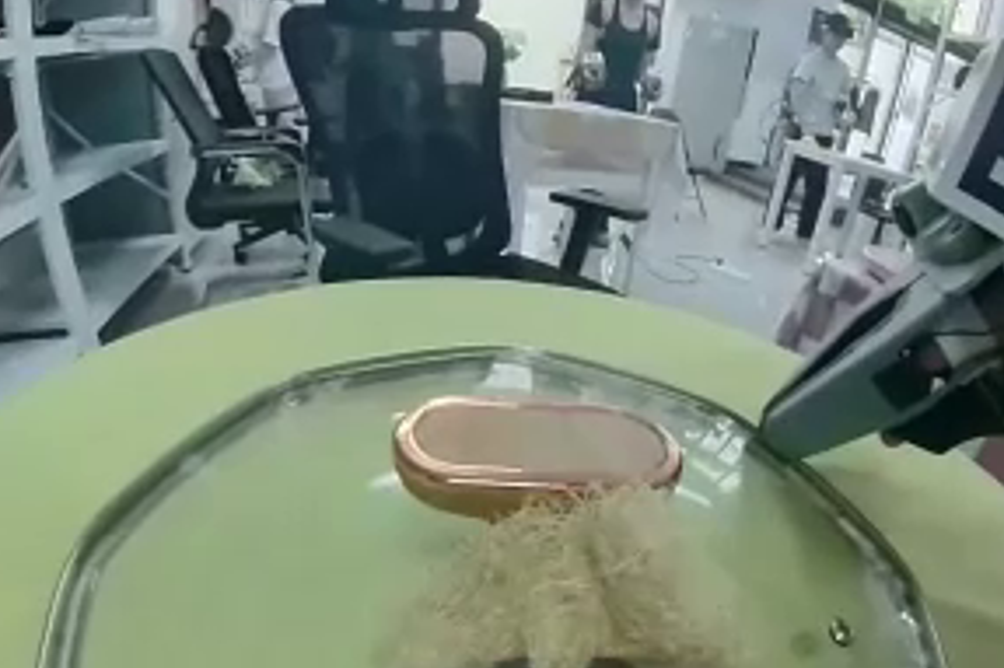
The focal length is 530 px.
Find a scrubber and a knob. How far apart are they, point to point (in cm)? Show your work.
Scrubber: pixel (557, 578), depth ≈ 12.0 cm
Knob: pixel (533, 452), depth ≈ 13.0 cm
Difference in the image plane ≈ 3.0 cm
Depth difference = 13.0 − 12.0 = 1.0 cm
Straight-line distance = √(difference in the image plane² + depth difference²) = √(3.0² + 1.0²) = 3.2 cm
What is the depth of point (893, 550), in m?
0.195
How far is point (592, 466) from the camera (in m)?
0.130
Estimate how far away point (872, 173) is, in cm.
291.4
